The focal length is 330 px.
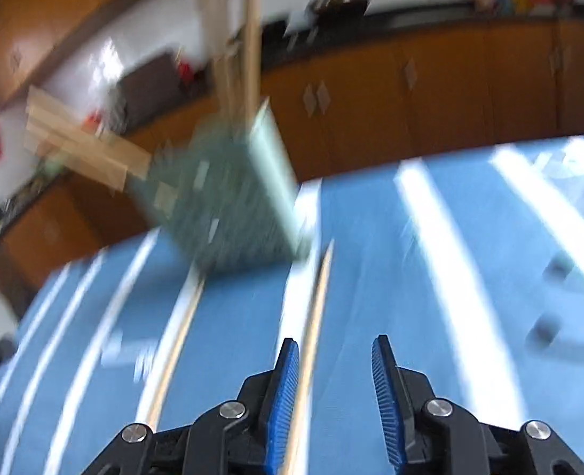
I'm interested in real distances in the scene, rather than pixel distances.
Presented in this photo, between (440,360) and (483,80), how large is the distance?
138.8 centimetres

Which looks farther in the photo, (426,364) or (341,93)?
(341,93)

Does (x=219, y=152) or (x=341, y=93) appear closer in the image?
(x=219, y=152)

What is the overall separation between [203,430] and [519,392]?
17.6 centimetres

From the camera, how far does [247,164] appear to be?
245 mm

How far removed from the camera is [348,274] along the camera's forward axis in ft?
0.907

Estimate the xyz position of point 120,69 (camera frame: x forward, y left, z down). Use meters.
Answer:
(1.723, 1.132, -1.085)

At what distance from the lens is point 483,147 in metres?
1.299

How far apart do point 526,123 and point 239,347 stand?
157.7cm

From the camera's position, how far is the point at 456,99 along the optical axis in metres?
1.189

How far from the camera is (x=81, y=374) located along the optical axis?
0.297m

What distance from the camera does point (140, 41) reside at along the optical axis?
1616 mm

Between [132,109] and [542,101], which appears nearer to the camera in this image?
[542,101]

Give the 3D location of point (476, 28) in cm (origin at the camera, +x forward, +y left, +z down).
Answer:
(98.3, -70.0, -87.6)

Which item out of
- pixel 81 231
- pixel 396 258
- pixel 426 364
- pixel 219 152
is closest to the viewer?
pixel 426 364

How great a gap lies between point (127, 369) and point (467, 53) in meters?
1.462

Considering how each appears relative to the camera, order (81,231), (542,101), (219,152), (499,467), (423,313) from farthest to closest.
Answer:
(81,231) → (542,101) → (219,152) → (423,313) → (499,467)

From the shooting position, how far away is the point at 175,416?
21.8cm

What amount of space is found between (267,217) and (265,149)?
0.191 feet

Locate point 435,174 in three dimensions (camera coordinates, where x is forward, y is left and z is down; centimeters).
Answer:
(35.3, -16.5, -7.5)

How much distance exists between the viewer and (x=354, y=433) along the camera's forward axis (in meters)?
0.167

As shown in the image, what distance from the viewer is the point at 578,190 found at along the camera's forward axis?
249mm
